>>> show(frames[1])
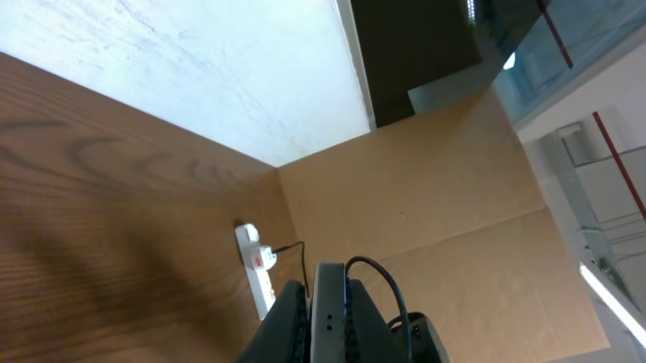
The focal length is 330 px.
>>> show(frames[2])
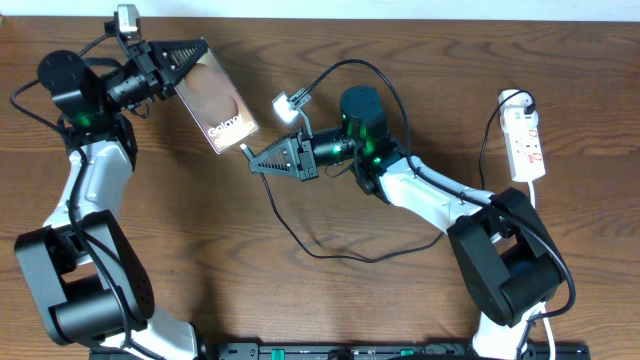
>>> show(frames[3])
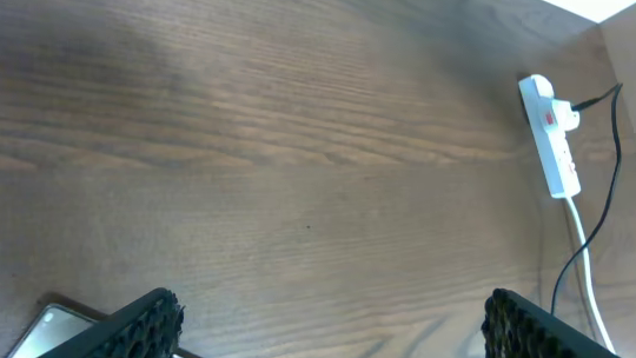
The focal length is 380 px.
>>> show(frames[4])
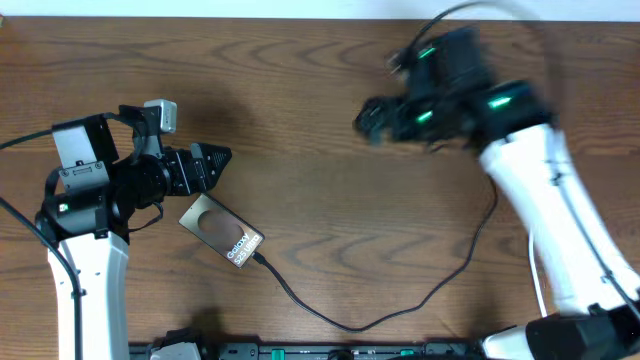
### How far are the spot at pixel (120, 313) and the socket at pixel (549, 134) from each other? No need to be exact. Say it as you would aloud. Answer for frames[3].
six hundred sixty-five millimetres

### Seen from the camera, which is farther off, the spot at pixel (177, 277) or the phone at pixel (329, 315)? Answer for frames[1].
the spot at pixel (177, 277)

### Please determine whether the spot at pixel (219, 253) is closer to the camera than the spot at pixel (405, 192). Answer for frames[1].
yes

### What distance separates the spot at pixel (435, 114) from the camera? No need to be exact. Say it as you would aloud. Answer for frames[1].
one thousand fifty-four millimetres

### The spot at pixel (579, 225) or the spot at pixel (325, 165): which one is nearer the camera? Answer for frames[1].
the spot at pixel (325, 165)

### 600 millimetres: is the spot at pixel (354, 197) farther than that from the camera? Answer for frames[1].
yes

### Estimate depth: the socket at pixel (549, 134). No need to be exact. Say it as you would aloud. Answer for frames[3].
five hundred ninety-three millimetres

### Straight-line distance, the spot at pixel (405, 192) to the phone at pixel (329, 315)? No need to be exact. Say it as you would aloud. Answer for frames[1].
one thousand two millimetres

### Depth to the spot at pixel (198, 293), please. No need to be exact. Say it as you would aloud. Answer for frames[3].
three hundred four millimetres

